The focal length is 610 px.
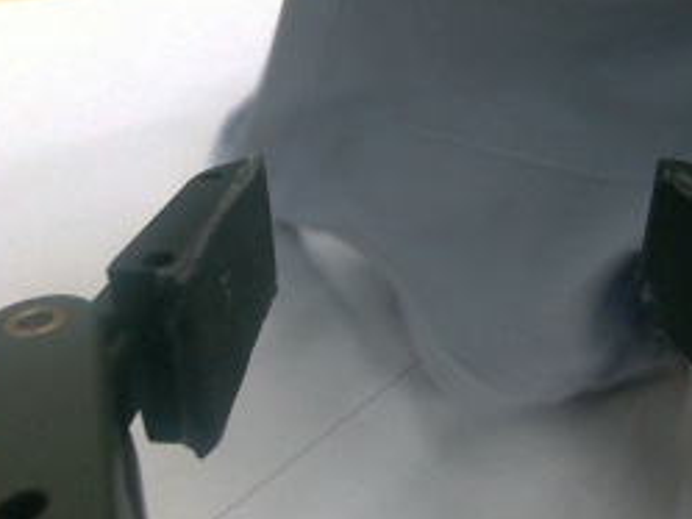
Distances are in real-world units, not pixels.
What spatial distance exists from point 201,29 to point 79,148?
0.125m

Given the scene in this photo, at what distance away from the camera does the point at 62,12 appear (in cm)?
35.6

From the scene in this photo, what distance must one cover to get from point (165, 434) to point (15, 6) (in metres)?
0.347

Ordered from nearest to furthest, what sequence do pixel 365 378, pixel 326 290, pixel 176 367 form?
1. pixel 176 367
2. pixel 365 378
3. pixel 326 290

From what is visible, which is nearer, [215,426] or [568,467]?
[215,426]

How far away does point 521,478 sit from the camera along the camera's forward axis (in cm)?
22.4

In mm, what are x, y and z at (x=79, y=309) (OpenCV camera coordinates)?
(-34, 6, 81)

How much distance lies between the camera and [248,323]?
0.103 metres

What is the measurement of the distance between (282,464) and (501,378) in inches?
3.68

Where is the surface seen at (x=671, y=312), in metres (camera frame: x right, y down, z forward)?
(0.057, 0.009, 0.100)

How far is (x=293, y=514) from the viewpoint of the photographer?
0.666ft

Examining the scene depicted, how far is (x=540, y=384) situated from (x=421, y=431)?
2.16 inches

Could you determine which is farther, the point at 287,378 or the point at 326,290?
the point at 326,290

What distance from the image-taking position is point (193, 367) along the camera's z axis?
8.3 cm

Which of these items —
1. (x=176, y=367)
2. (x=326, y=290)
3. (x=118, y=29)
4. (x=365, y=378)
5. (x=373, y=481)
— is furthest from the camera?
(x=118, y=29)

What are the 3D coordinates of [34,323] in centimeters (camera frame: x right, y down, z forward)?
(-3.8, 0.8, 8.0)

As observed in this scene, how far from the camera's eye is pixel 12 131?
29.0cm

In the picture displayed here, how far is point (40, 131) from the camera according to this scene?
0.964ft

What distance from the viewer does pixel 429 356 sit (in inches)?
9.79

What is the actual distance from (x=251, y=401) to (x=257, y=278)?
5.15 inches

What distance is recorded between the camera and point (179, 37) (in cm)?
36.3

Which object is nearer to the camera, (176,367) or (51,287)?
(176,367)

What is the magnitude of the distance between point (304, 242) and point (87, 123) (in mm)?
121
